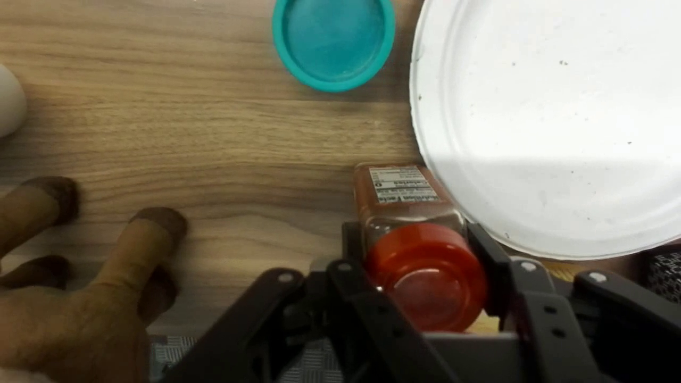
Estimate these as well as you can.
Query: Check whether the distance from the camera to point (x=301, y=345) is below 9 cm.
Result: No
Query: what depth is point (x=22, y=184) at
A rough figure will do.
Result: Looks like 23 cm.
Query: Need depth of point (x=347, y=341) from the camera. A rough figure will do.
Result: About 10 cm.
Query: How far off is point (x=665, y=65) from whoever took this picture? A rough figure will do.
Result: It's roughly 21 cm from the lens.
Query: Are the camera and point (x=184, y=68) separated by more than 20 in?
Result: No
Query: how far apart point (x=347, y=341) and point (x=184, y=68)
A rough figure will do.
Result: ~18 cm
